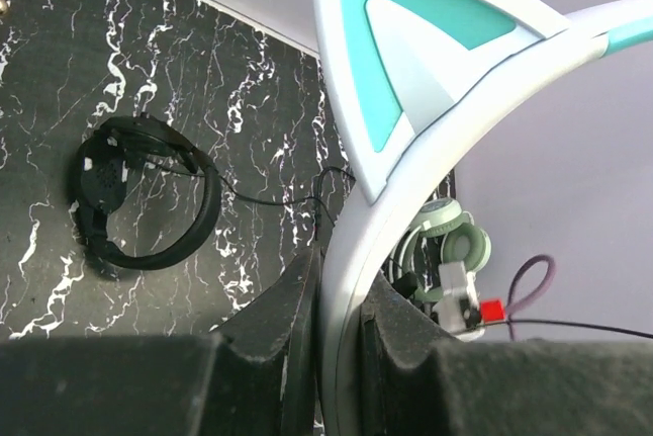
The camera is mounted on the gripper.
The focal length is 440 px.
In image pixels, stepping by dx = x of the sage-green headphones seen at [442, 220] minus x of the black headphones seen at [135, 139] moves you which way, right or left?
right

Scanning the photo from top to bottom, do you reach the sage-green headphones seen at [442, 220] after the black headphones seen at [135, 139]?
yes

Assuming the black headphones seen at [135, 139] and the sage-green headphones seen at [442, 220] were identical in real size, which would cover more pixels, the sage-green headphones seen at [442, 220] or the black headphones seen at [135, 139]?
the black headphones

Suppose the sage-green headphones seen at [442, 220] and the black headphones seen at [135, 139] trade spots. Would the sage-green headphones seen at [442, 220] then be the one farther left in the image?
yes

